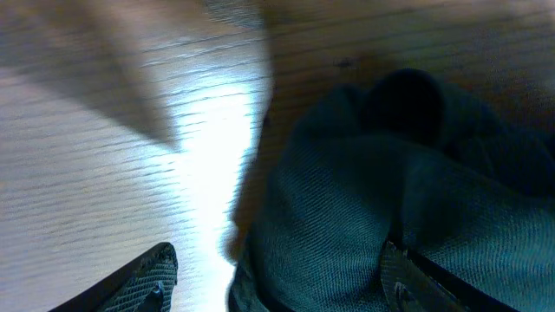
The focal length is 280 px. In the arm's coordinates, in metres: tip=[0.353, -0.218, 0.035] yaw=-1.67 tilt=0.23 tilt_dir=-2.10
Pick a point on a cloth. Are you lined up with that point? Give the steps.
Cloth: pixel (403, 146)
Spot straight below the gripper: (275, 254)
Offset right in the picture ~ 0.044 m
Offset up in the picture ~ 0.033 m
Picture right, in the arm's axes = (cos(yaw), sin(yaw)) = (cos(-1.67), sin(-1.67)) = (-0.099, -0.995)
Picture up, in the arm's axes = (-sin(yaw), cos(yaw)) = (0.995, -0.099)
Move = offset right * picture right + offset up * picture up = 0.044 * (-0.099, -0.995) + 0.033 * (0.995, -0.099) = (0.028, -0.047) m
New position = tip + move = (0.353, -0.218) + (0.028, -0.047) = (0.381, -0.265) m
Distance to move = sqrt(0.028**2 + (-0.047)**2) = 0.055 m
Lined up (within 0.02 m)? 0.055 >= 0.02, so no
